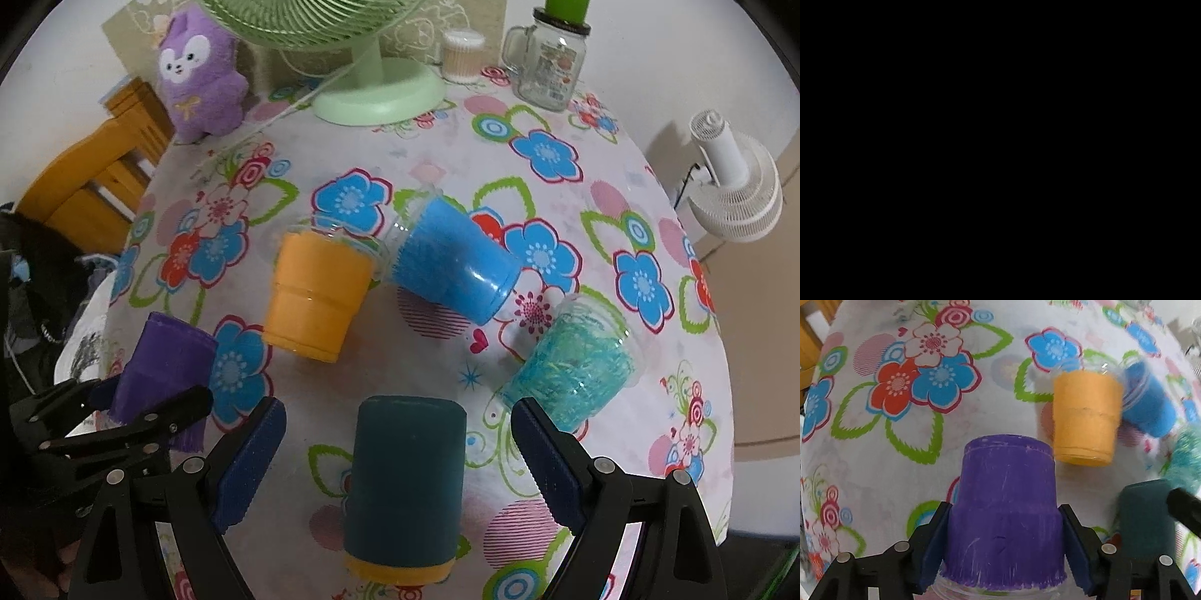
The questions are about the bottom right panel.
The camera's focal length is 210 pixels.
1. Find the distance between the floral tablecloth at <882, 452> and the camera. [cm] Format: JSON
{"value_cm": 17.2}
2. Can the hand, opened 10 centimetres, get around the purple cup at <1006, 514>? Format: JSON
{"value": true}
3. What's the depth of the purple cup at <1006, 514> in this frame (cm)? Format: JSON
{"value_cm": 8.5}
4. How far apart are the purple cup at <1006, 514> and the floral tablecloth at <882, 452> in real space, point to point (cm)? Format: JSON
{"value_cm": 14.6}
